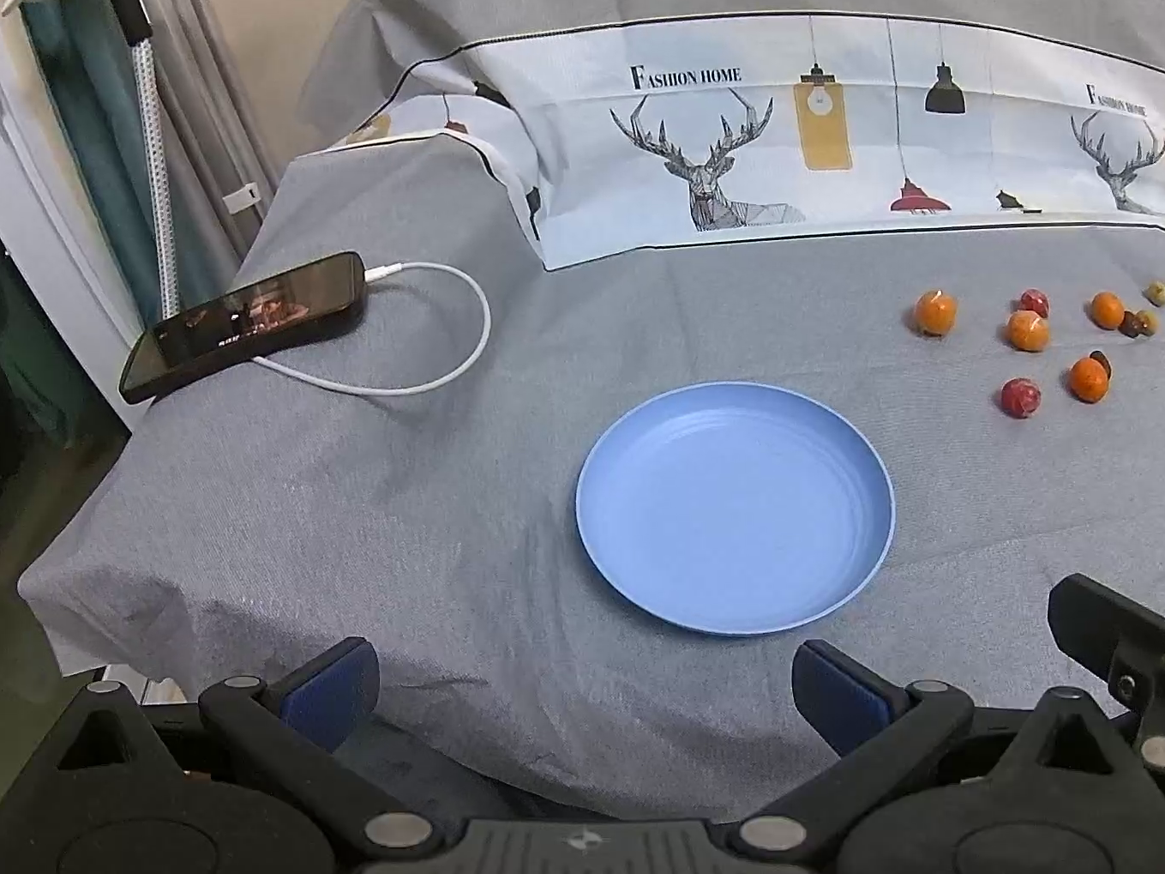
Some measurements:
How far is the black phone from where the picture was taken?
approximately 31.8 centimetres
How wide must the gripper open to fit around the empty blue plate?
approximately 20.2 centimetres
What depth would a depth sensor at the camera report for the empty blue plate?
approximately 39.9 centimetres
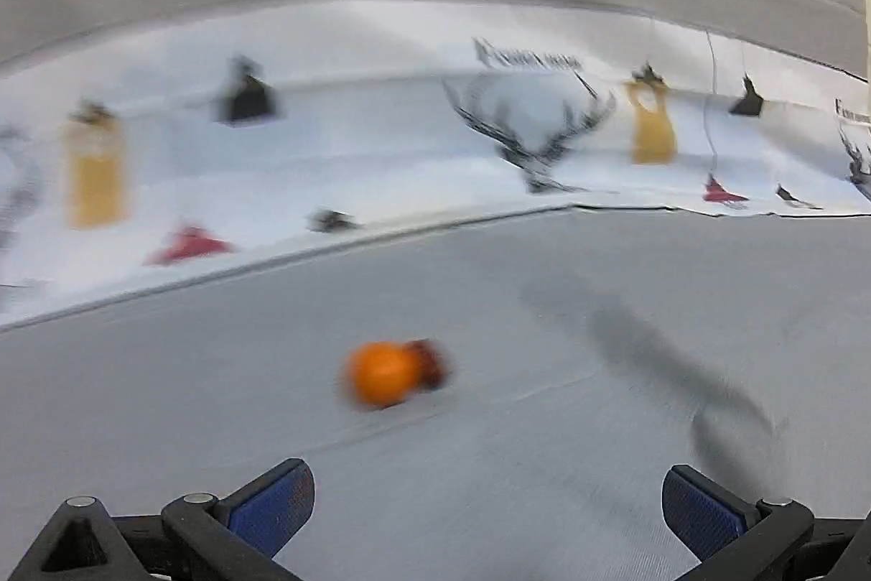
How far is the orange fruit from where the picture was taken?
approximately 29.4 centimetres
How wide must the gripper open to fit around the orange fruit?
approximately 4.2 centimetres
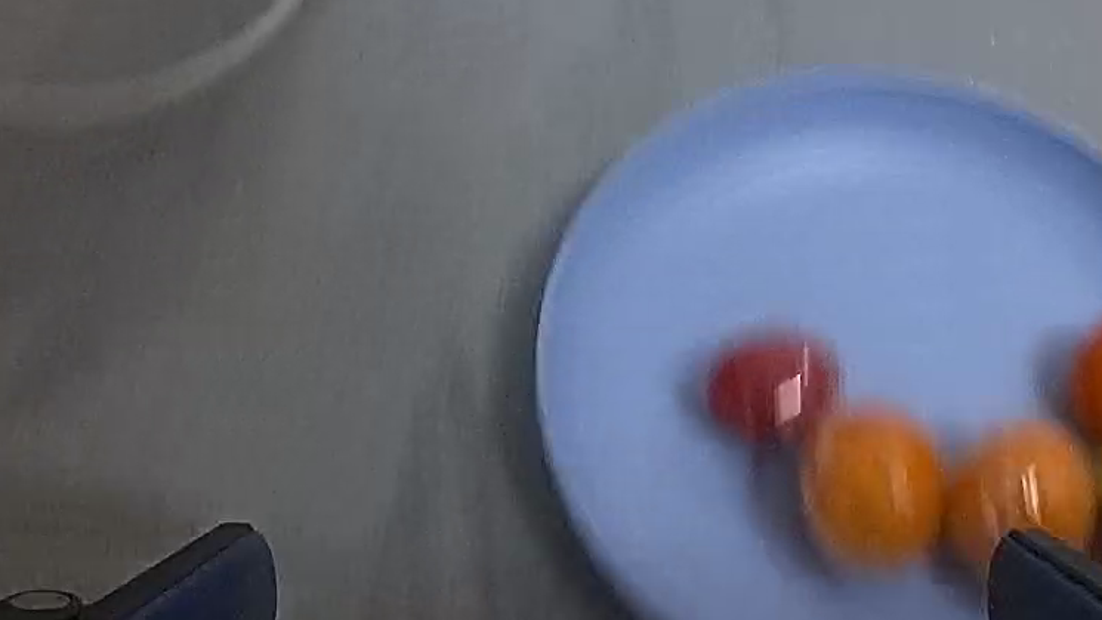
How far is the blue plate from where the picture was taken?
approximately 33.0 centimetres
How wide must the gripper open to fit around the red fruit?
approximately 3.5 centimetres
